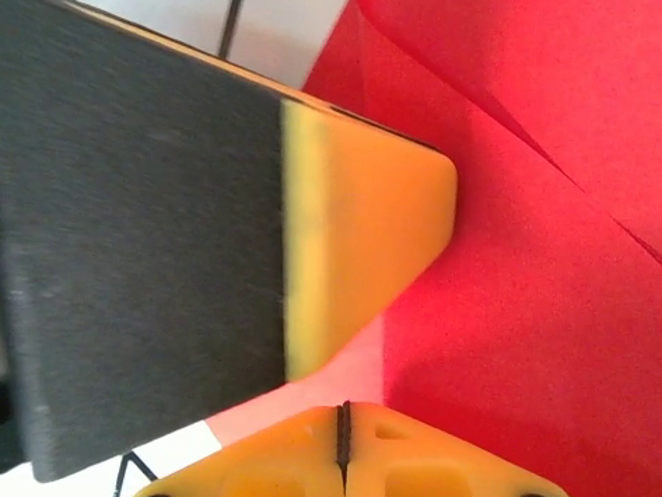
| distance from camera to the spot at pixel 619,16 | 3.1 inches |
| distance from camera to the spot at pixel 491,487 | 2.5 inches |
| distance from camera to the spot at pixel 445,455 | 2.8 inches |
